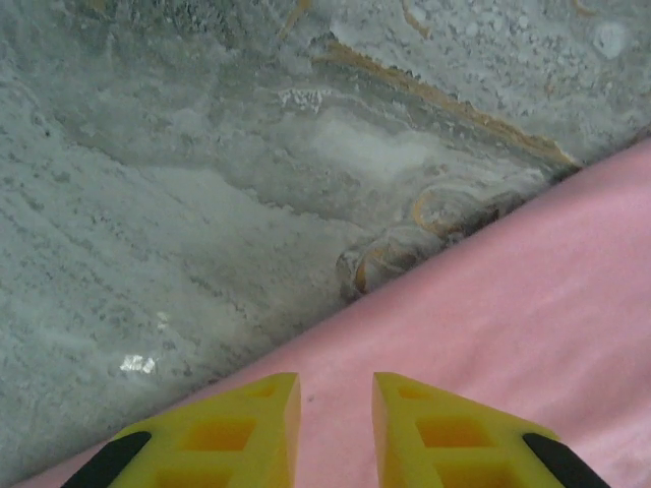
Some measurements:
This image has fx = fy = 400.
[request] What's the camera depth reading for point [216, 127]? Measure in inches. No need to be exact.
[reply] 4
[request] Distance of point [381, 192] from camera < 10 in? (yes/no)
[reply] yes
[request] Guess how far point [493, 347] is from the lens. Measure in inches. No need to be exact.
[reply] 5
